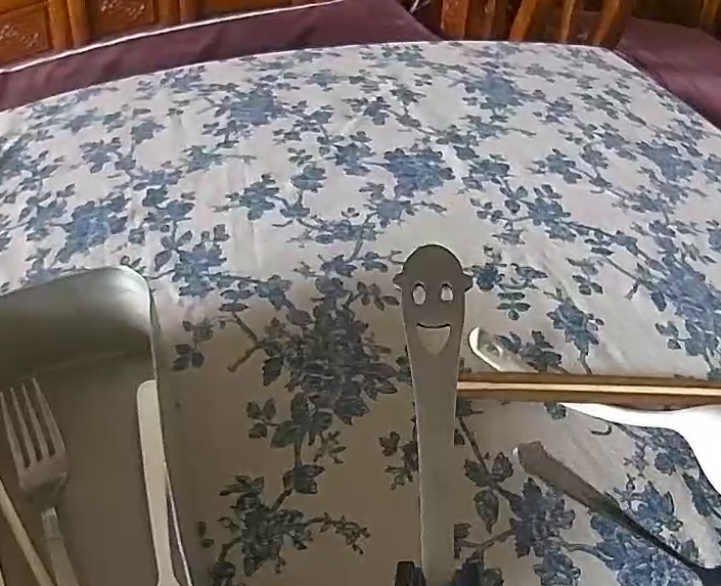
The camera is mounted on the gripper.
> Say the depth of pixel 623,413. (Unit: cm)
27.9 cm
> Say the depth of pixel 186,476. (Unit: cm)
26.0 cm
> Say the depth of pixel 478,45. (Unit: cm)
69.0 cm
> Say the depth of pixel 302,349. (Unit: cm)
31.7 cm
> Say the depth of pixel 438,382. (Unit: cm)
13.6 cm
> Say the depth of pixel 180,121. (Unit: cm)
52.3 cm
> What's the length of the vector from pixel 186,476 to pixel 302,349? (Unit: cm)
8.9 cm
